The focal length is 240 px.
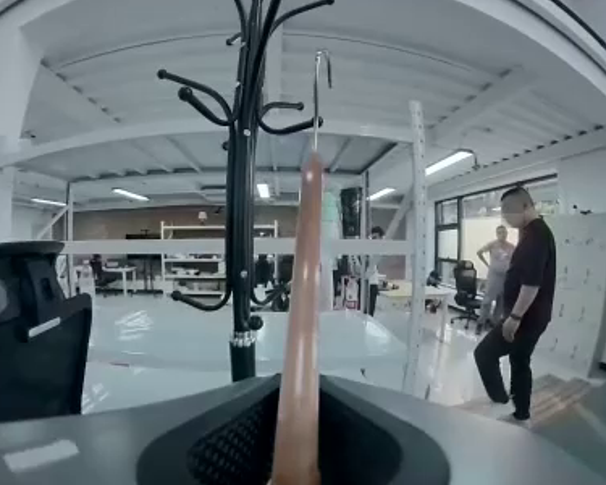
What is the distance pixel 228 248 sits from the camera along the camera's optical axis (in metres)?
0.405

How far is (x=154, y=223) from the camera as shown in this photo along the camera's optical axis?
4372 millimetres

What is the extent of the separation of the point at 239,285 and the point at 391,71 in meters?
2.103

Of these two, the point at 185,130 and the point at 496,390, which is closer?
the point at 185,130

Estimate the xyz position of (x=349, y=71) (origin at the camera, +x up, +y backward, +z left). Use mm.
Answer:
(1379, -1747, -369)

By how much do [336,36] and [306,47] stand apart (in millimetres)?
232

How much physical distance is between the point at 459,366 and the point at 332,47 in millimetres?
3246

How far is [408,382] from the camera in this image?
31.26 inches

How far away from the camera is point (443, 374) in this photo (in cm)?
213.9

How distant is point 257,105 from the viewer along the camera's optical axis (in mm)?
402

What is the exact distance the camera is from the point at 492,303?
125.40 inches

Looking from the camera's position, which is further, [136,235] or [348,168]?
[136,235]

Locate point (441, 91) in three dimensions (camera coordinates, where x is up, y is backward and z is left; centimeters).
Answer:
(137.7, -184.3, -123.6)

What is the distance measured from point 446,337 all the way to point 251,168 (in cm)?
387.4

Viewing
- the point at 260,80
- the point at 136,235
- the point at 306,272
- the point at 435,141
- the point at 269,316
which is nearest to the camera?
the point at 306,272

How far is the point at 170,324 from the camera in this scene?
1.078m

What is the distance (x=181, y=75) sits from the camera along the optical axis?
5.616 ft
